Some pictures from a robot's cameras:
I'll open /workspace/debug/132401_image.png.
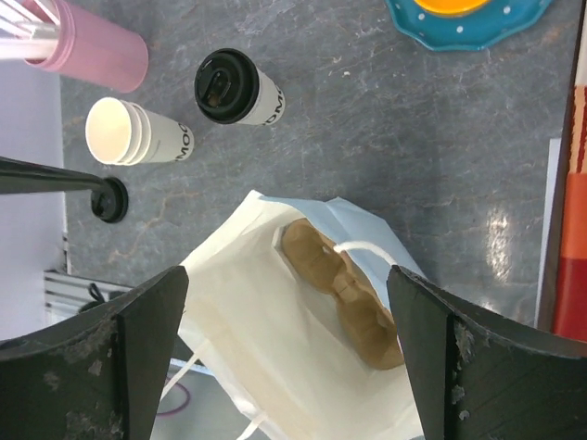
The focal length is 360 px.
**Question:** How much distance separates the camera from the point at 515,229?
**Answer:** about 42.4 centimeters

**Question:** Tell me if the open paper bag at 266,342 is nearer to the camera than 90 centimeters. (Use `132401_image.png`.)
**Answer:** yes

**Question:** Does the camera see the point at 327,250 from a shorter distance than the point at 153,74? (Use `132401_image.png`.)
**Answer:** yes

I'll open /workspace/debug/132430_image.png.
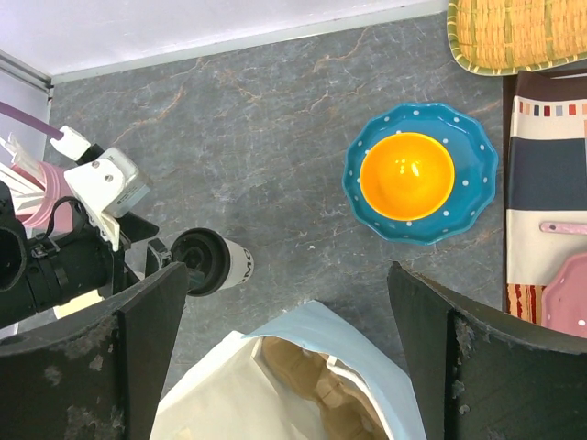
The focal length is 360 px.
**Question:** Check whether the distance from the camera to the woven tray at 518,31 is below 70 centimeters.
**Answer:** yes

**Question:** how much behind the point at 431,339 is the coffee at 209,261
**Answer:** about 34.2 centimeters

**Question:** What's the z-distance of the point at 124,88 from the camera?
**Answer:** about 71.4 centimeters

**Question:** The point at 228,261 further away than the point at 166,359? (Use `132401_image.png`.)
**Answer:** yes

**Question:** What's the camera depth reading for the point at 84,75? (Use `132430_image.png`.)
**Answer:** about 76.1 centimeters

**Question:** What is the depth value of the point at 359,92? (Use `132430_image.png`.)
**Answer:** about 55.0 centimeters

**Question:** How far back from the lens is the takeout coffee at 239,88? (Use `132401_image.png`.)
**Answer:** about 42.2 centimeters

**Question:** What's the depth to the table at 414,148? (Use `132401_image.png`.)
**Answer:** about 46.3 centimeters

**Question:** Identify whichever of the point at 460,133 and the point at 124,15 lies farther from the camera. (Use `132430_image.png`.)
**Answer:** the point at 124,15

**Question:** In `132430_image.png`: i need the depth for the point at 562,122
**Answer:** about 45.1 centimeters

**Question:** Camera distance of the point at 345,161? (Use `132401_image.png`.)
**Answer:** about 50.1 centimeters

